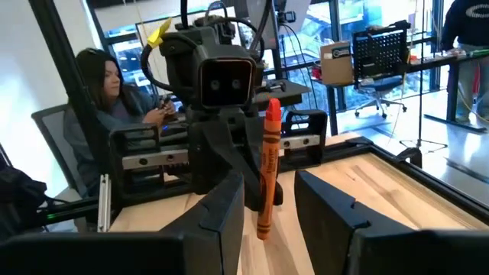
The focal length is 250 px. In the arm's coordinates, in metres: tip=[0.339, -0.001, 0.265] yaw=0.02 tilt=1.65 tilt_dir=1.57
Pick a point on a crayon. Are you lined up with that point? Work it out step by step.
Crayon: pixel (267, 172)
Going straight down, the gripper lands: below the image
Gap right in the image ≈ -0.003 m
Gap up in the image ≈ 0.018 m
Image right, in the arm's axes = (cos(yaw), sin(yaw)) = (cos(0.02), sin(0.02)) = (1.000, 0.020)
Image up, in the arm's axes = (-sin(yaw), cos(yaw)) = (-0.020, 1.000)
Move = gap right × image right + gap up × image up = -0.003 × (1.000, 0.020) + 0.018 × (-0.020, 1.000) = (-0.003, 0.018) m
New position = tip + move = (0.339, -0.001) + (-0.003, 0.018) = (0.336, 0.017) m
Length of the move = √((-0.003)² + 0.018²) = 0.018 m
Lined up (within 0.02 m)? 0.018 < 0.02, so yes
